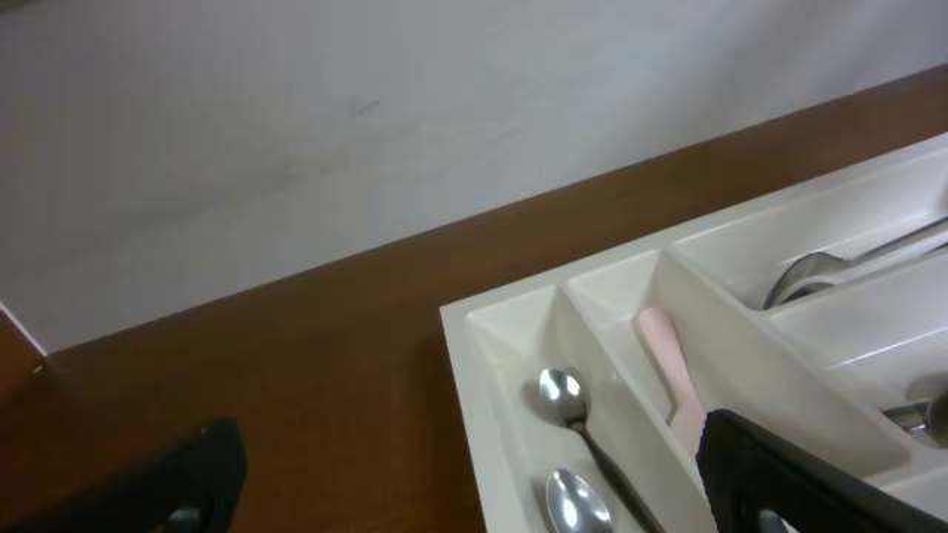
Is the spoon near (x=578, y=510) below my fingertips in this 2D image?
Yes
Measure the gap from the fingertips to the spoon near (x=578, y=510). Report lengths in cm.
Approx. 17.4 cm
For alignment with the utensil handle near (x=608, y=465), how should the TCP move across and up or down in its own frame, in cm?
Right by 7.5 cm, down by 14.8 cm
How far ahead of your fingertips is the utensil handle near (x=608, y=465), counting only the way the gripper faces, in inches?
Approx. 4.9 in
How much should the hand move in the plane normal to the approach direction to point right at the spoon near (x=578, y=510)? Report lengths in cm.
Right by 5.1 cm, down by 14.0 cm
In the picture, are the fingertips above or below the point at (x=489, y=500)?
Above
